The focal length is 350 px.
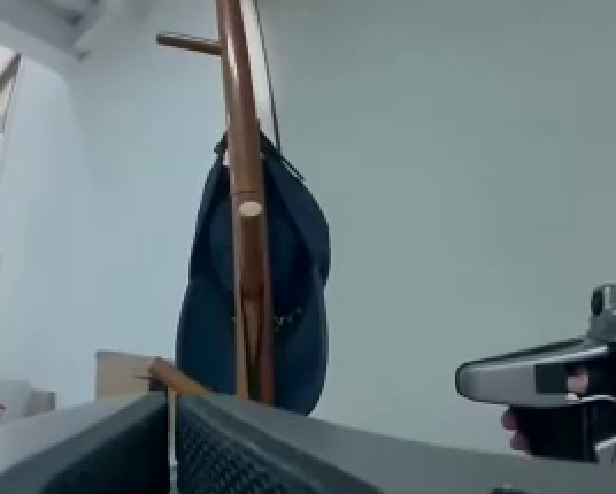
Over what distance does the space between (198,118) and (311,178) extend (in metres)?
0.46

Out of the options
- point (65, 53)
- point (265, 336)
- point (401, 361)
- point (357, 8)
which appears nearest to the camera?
point (265, 336)

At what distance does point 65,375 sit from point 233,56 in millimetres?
1526

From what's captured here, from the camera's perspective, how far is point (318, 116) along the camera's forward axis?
1.28 metres

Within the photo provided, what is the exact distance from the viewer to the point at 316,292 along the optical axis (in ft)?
1.05

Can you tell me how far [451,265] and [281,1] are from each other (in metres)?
1.34

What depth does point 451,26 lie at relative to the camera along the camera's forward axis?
1.15m

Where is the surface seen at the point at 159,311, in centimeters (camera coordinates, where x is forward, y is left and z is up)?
(108.1, 48.1, -22.5)

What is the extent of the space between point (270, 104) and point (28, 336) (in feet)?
5.64

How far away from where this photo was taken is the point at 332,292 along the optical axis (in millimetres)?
1147

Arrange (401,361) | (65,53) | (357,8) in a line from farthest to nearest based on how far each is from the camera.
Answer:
1. (65,53)
2. (357,8)
3. (401,361)

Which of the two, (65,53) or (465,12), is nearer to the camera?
(465,12)

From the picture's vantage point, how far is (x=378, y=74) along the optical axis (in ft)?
4.00

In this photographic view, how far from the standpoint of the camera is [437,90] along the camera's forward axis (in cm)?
113.4

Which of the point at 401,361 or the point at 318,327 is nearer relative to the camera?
the point at 318,327

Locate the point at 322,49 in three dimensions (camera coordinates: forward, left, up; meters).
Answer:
(1.325, -0.101, 0.780)

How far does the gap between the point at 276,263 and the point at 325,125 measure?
3.362 feet

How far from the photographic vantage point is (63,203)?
4.898 feet

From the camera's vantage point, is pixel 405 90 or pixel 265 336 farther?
pixel 405 90

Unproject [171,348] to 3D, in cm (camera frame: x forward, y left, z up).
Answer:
(103.0, 41.6, -33.2)

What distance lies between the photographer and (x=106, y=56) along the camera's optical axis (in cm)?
159.5

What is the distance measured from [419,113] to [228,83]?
950 mm

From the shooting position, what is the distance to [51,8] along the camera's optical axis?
1.48 m
